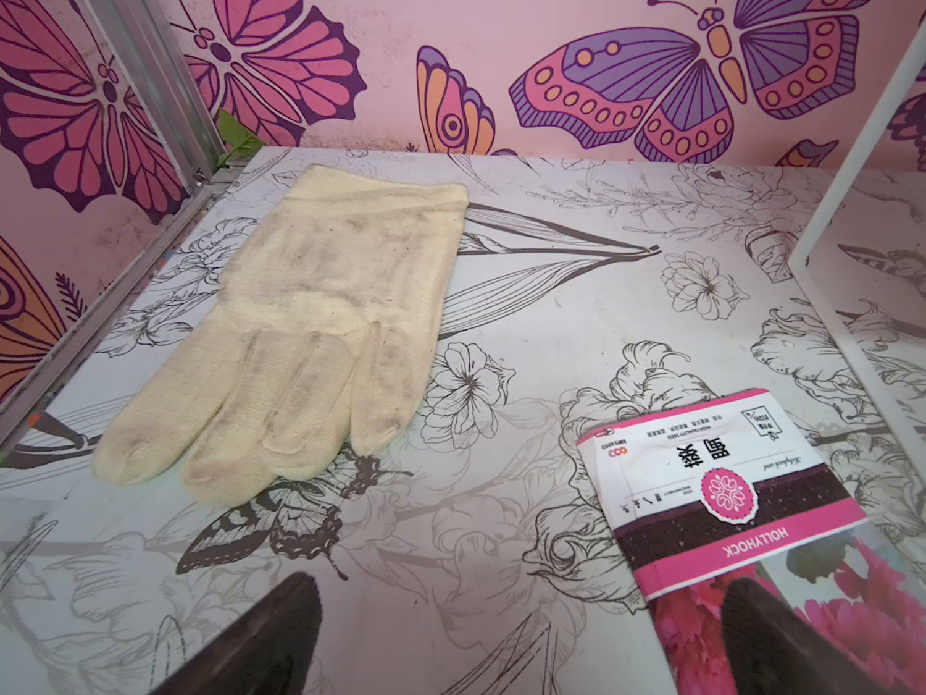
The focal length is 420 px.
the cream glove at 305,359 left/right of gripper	Left.
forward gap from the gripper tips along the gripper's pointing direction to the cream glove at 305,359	0.129 m.
